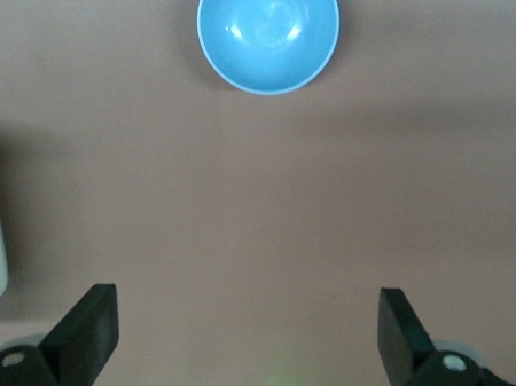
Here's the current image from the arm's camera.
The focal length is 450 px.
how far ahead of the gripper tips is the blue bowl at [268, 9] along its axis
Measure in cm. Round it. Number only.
31
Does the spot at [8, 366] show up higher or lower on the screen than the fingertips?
lower
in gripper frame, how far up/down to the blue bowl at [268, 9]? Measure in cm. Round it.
up: 17
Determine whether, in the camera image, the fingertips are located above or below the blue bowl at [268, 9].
below
